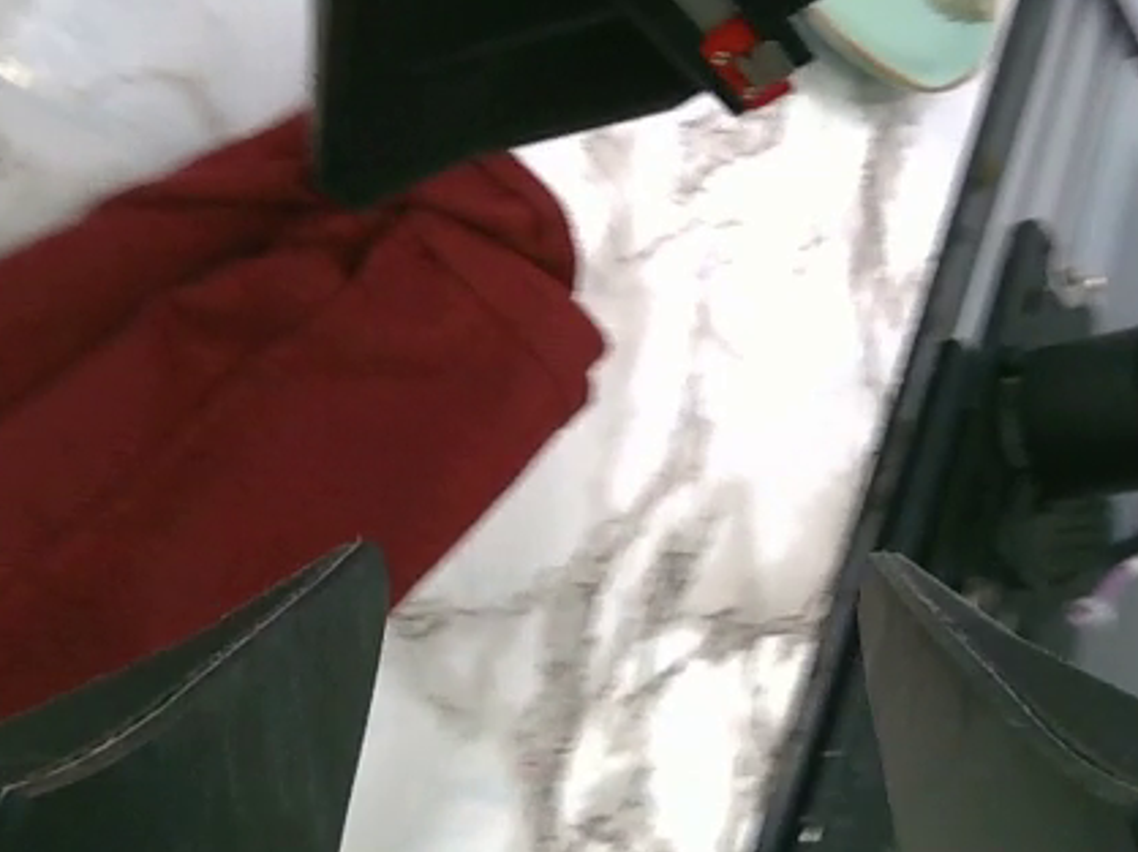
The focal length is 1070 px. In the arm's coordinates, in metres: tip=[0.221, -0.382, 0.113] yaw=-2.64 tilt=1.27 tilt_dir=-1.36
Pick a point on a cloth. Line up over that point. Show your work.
Cloth: pixel (53, 461)
Spot straight below the gripper: (308, 631)
Offset right in the picture ≈ -0.056 m
Offset up in the picture ≈ 0.022 m
Picture right, in the arm's axes = (cos(yaw), sin(yaw)) = (cos(-2.64), sin(-2.64)) = (-0.877, -0.481)
Picture up, in the arm's axes = (-sin(yaw), cos(yaw)) = (0.481, -0.877)
Move = offset right × picture right + offset up × picture up = -0.056 × (-0.877, -0.481) + 0.022 × (0.481, -0.877) = (0.060, 0.008) m
Target = tip + move = (0.221, -0.382) + (0.060, 0.008) = (0.281, -0.374) m
Length of the move = √(0.060² + 0.008²) = 0.061 m
Lined up before moving (within 0.02 m)? 0.061 ≥ 0.02, so no
